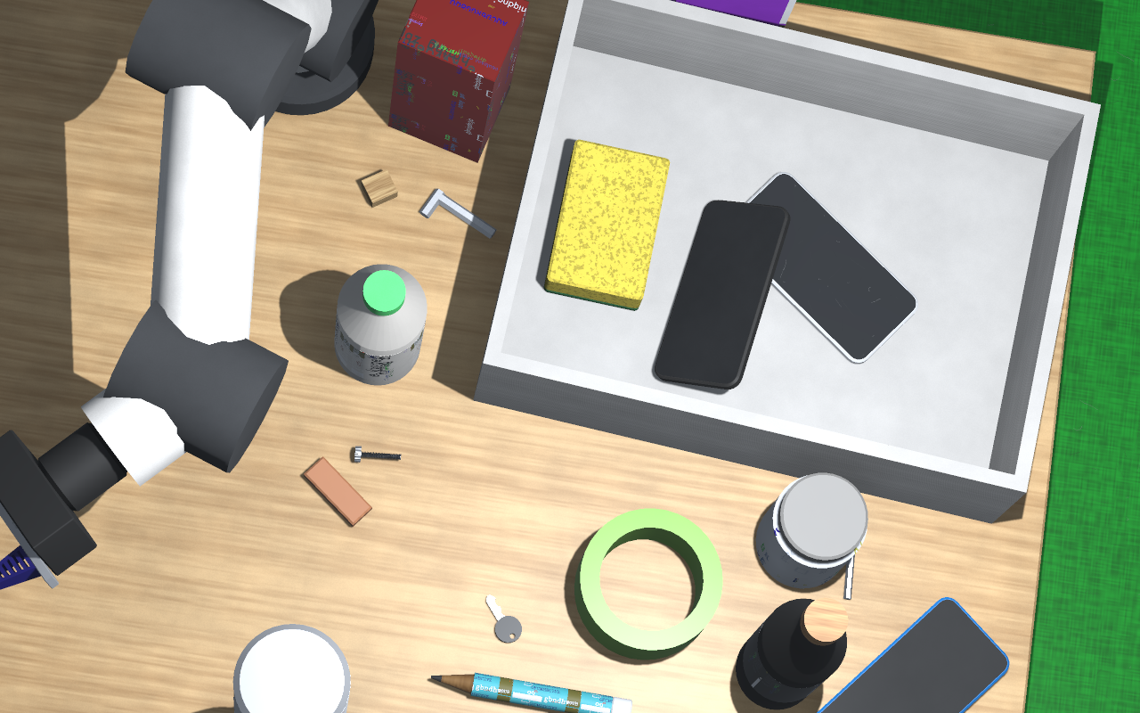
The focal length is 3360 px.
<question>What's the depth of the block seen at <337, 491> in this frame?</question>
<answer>about 248 cm</answer>
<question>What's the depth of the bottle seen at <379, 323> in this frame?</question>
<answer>about 238 cm</answer>
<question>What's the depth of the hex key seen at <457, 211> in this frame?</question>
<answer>about 254 cm</answer>
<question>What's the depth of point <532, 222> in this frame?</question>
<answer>about 254 cm</answer>
